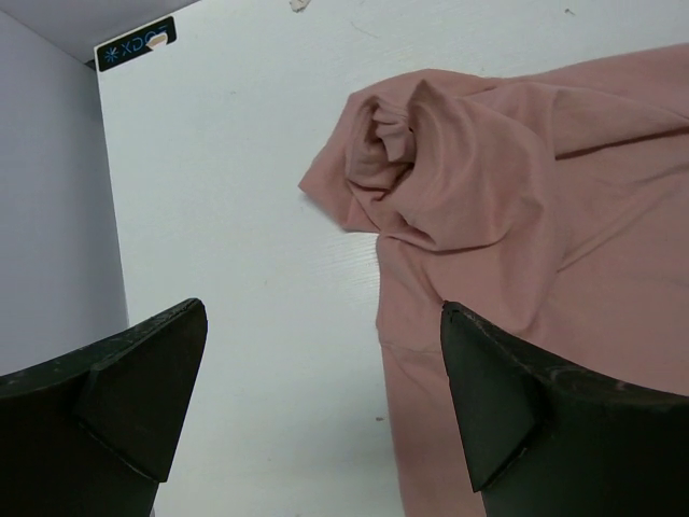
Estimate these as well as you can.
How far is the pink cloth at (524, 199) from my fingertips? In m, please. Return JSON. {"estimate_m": 0.251}
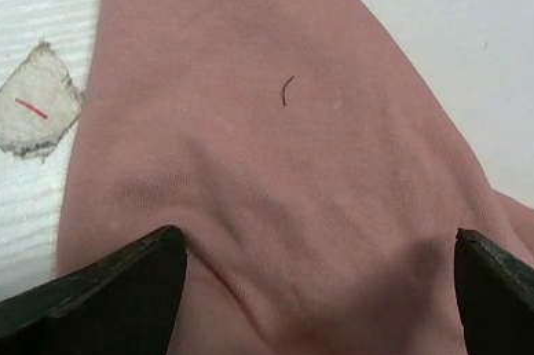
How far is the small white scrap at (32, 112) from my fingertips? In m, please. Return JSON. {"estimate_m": 0.085}
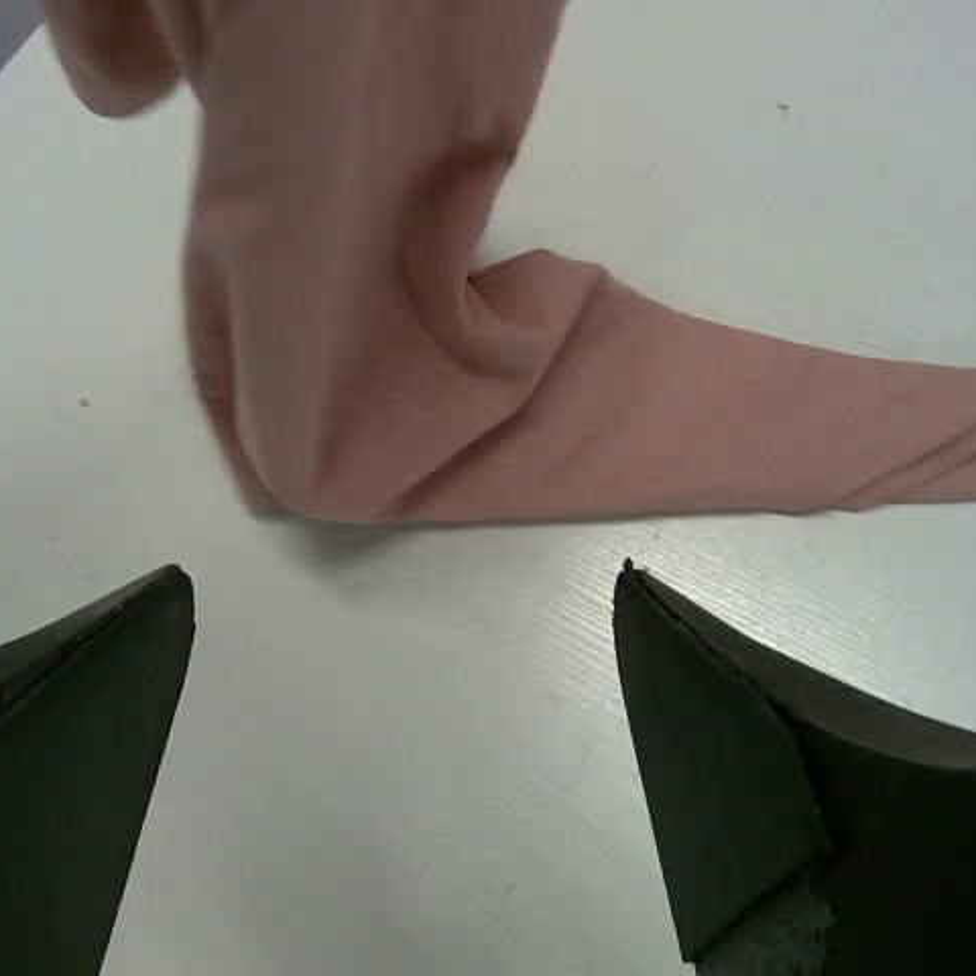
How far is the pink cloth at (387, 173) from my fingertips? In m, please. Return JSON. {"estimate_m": 0.154}
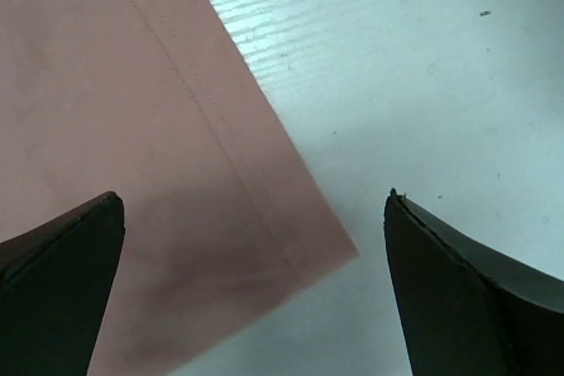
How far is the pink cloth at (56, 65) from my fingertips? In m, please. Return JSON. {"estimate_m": 0.097}
